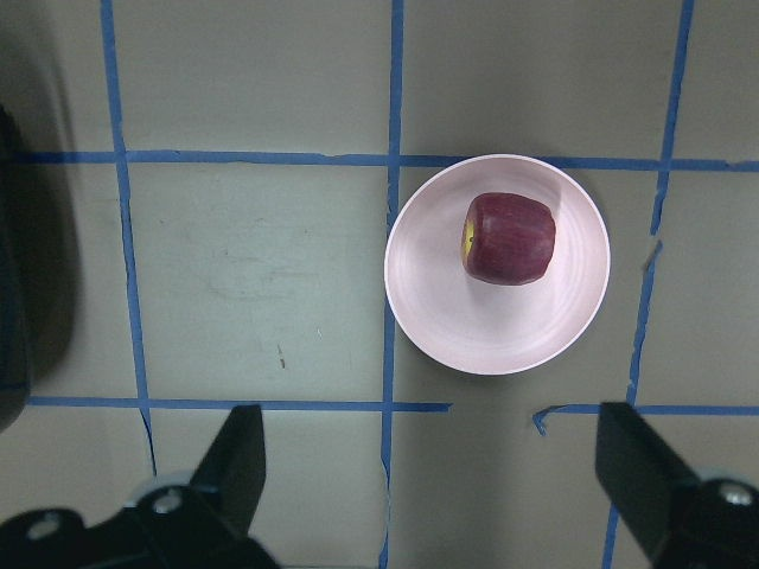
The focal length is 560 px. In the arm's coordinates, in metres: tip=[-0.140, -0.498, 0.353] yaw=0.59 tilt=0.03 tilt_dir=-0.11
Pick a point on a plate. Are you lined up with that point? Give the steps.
Plate: at (483, 328)
Spot straight below the gripper: (401, 240)
Error right in the picture ≈ 0.076 m
Error up in the picture ≈ -0.087 m
Picture right, in the arm's axes = (cos(yaw), sin(yaw)) = (cos(0.59), sin(0.59)) = (0.831, 0.556)
Picture up, in the arm's axes = (-sin(yaw), cos(yaw)) = (-0.556, 0.831)
Move = error right × picture right + error up × picture up = 0.076 × (0.831, 0.556) + (-0.087) × (-0.556, 0.831) = (0.112, -0.030) m
Target = tip + move = (-0.140, -0.498) + (0.112, -0.030) = (-0.028, -0.528) m
Distance to move = √(0.112² + (-0.030)²) = 0.116 m
Lined up (within 0.02 m)? 0.116 ≥ 0.02, so no
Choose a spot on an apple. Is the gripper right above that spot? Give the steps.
Apple: at (510, 228)
Spot straight below the gripper: (401, 240)
Error right in the picture ≈ 0.082 m
Error up in the picture ≈ 0.017 m
Picture right, in the arm's axes = (cos(yaw), sin(yaw)) = (cos(0.59), sin(0.59)) = (0.831, 0.556)
Picture up, in the arm's axes = (-sin(yaw), cos(yaw)) = (-0.556, 0.831)
Move = error right × picture right + error up × picture up = 0.082 × (0.831, 0.556) + 0.017 × (-0.556, 0.831) = (0.059, 0.060) m
Target = tip + move = (-0.140, -0.498) + (0.059, 0.060) = (-0.081, -0.438) m
Distance to move = √(0.059² + 0.060²) = 0.084 m
Lined up (within 0.02 m)? 0.084 ≥ 0.02, so no
